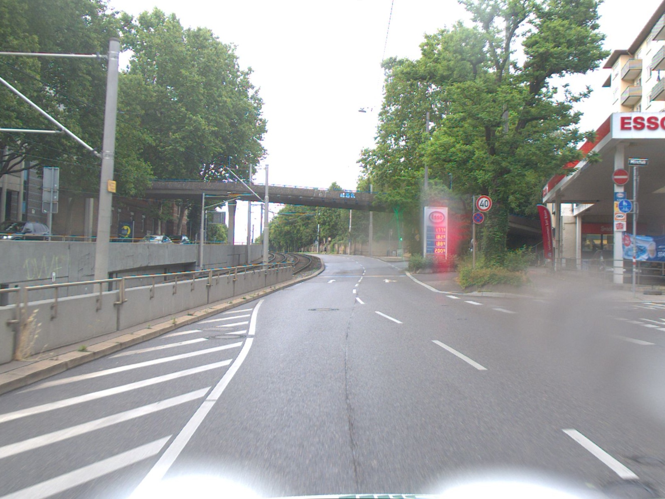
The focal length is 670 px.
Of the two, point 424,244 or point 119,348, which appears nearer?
point 119,348

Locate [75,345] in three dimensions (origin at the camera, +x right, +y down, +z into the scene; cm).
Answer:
(-386, 138, 1026)

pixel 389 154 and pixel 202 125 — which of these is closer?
pixel 389 154

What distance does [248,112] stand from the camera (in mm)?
78625

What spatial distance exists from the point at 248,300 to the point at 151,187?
128 ft

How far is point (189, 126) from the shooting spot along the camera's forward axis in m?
66.0

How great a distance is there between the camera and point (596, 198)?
43.0 m

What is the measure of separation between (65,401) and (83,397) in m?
0.22

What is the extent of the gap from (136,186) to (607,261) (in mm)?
41964

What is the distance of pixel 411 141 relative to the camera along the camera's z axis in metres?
62.5

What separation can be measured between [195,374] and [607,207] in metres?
43.6

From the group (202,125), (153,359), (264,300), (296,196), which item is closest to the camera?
(153,359)

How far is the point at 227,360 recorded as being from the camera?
31.9 ft

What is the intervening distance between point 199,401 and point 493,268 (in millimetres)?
20681

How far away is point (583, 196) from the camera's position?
41928mm

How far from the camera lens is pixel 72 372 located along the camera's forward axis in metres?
8.79

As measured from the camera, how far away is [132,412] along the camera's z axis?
21.2 feet

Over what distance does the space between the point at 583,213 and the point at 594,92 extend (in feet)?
91.3

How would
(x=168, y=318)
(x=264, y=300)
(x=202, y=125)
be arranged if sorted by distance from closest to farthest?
(x=168, y=318) → (x=264, y=300) → (x=202, y=125)

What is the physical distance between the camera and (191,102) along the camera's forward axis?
67.3 metres

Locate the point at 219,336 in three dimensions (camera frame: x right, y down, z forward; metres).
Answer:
(-2.10, 1.55, 12.61)

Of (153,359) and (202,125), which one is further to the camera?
(202,125)

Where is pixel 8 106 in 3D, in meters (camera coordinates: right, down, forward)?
(-17.13, -7.23, 36.11)
